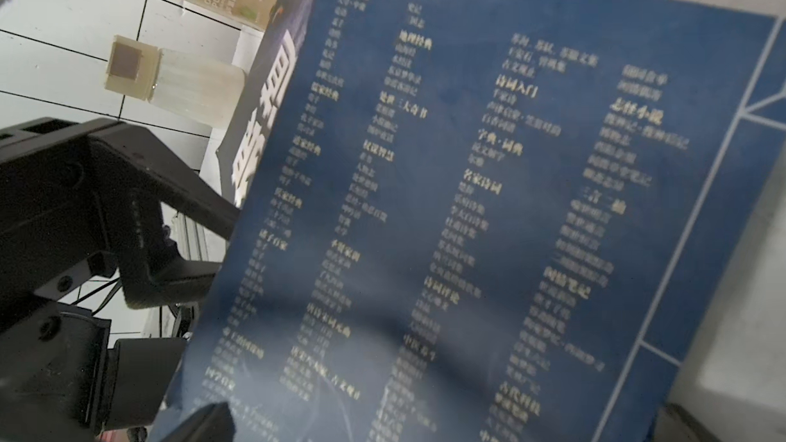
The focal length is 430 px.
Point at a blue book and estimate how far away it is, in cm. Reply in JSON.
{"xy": [529, 138], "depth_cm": 10.7}
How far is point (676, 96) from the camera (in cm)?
9.3
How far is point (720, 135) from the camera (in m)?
0.089
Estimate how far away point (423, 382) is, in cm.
11.4
